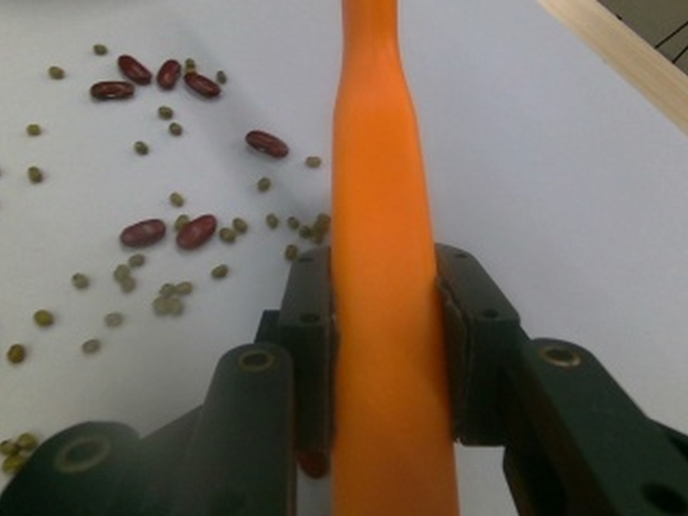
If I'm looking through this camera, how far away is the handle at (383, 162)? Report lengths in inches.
3.5

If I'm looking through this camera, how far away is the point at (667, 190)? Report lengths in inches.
9.1

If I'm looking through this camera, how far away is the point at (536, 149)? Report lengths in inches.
8.8

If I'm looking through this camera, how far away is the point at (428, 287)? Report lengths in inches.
3.4

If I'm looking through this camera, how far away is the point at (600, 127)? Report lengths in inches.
9.6

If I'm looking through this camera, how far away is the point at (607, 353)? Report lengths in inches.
7.0

